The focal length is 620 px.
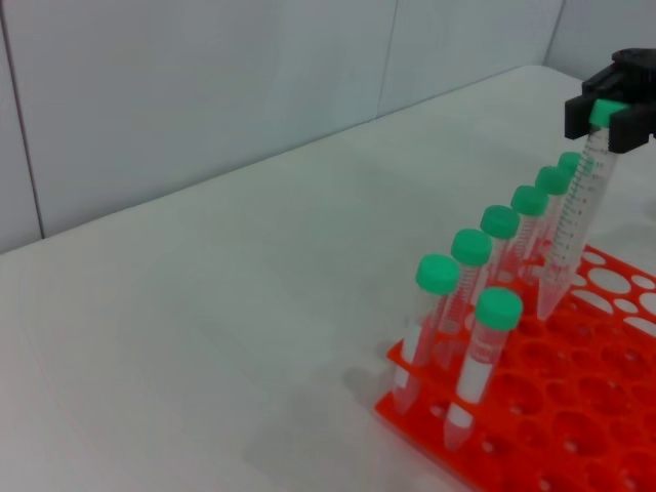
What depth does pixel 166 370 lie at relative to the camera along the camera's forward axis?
15.52 inches

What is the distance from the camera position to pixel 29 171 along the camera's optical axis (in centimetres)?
46.6

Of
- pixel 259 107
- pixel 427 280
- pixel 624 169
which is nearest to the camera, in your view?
pixel 427 280

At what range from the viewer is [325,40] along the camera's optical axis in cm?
60.6

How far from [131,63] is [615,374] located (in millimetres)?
394

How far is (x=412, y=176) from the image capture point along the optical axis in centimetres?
62.7

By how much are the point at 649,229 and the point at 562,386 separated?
0.319 m

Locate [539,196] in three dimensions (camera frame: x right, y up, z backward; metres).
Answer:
(0.134, 0.032, -0.386)

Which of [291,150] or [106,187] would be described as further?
[291,150]

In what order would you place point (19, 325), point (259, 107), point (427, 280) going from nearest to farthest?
point (427, 280), point (19, 325), point (259, 107)

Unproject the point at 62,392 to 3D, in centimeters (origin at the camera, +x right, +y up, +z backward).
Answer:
(-15.3, -8.5, -37.3)

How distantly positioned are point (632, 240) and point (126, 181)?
0.455 m

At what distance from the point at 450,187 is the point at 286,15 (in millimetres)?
225

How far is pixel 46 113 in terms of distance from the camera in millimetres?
447

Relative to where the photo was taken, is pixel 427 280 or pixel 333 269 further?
pixel 333 269

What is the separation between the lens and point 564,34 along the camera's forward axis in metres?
0.918

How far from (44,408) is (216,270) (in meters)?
0.159

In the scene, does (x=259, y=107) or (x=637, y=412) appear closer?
(x=637, y=412)

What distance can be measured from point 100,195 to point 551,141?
503mm

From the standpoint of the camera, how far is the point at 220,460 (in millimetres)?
349

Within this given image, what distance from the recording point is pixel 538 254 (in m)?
0.435

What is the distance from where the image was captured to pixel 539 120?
774 millimetres

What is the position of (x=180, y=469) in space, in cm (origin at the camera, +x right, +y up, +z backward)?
(-7.6, -12.0, -34.1)
